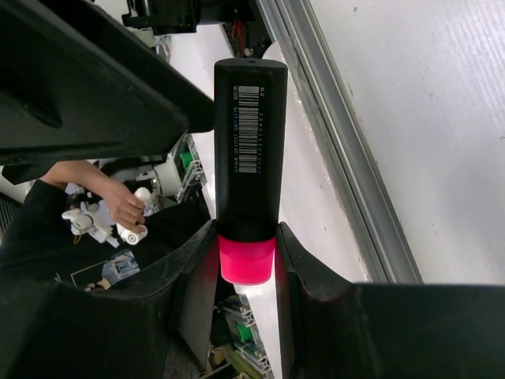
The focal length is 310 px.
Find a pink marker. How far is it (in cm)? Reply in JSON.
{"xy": [251, 86], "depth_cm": 9.9}
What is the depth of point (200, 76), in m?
0.667
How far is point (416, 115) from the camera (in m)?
0.243
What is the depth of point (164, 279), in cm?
7.9
